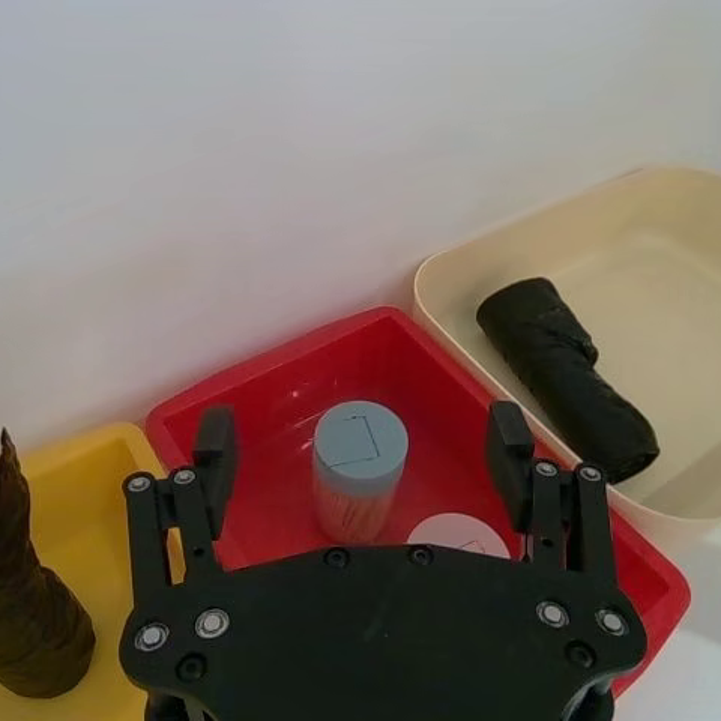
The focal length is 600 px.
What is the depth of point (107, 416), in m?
0.350
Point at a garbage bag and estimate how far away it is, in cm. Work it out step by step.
Pixel: (568, 377)
Opposite edges: (504, 289), (638, 474)
Size in pixels = √((638 − 504)² + (474 − 289)²) = 228 px
Physical size ≈ 16.9 cm
Depth = focal length × physical size / size in pixels = 600 × 16.9 / 228 = 44.5 cm
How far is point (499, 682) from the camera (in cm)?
8.9
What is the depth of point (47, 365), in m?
0.305
